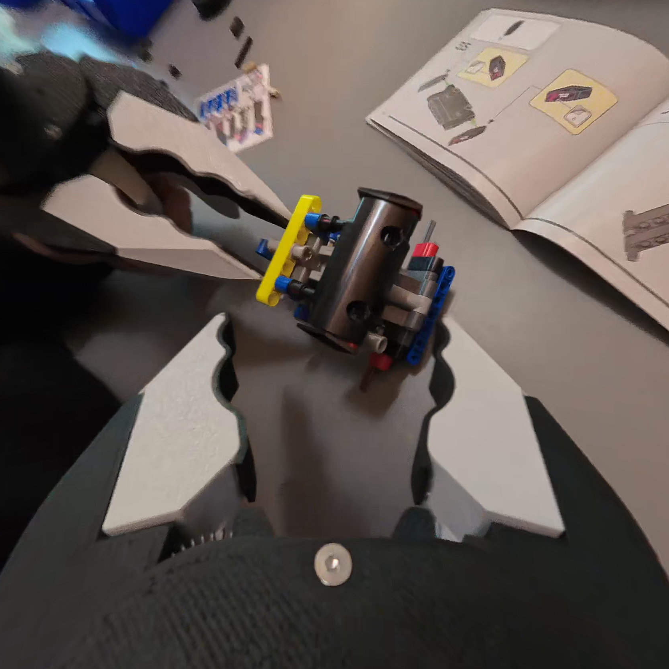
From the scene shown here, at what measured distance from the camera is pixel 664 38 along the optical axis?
178 mm

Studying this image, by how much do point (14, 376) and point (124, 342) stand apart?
75 mm

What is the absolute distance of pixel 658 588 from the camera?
5.0 cm

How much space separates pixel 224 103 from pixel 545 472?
1.202 feet

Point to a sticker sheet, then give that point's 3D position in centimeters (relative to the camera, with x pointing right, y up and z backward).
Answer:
(241, 110), at (-8.4, 19.9, -28.9)

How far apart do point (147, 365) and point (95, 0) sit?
0.396 meters

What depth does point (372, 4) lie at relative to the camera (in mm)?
265

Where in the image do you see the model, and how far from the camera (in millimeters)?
[365, 272], 123 millimeters

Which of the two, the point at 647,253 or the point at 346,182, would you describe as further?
the point at 346,182

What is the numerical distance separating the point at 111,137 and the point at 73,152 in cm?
2.0

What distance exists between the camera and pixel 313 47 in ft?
0.912

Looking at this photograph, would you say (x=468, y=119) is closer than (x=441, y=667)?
No

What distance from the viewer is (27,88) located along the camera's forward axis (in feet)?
0.497

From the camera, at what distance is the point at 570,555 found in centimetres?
5.4

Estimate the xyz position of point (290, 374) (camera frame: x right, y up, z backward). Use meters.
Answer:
(-0.029, -0.026, -0.205)

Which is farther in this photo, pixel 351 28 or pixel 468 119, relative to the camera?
pixel 351 28

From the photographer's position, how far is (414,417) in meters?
0.173

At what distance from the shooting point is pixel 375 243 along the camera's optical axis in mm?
123

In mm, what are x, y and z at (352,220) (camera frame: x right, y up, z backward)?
(7, 46, -131)

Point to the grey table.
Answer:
(511, 372)
